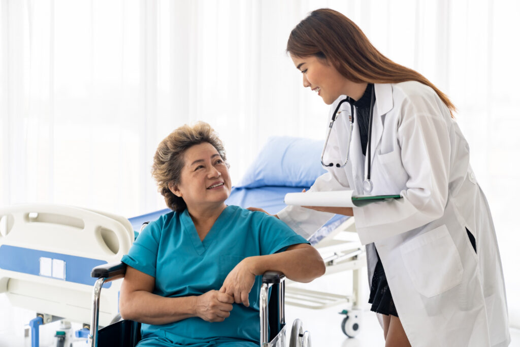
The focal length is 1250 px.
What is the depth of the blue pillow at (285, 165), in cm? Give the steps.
Edges: (245, 172), (325, 171)
True size ≈ 30.9 cm
Size in pixels = √((325 - 245)² + (172 - 171)²) = 80 px
Depth = focal length × true size / size in pixels = 1250 × 30.9 / 80 = 482.8 cm
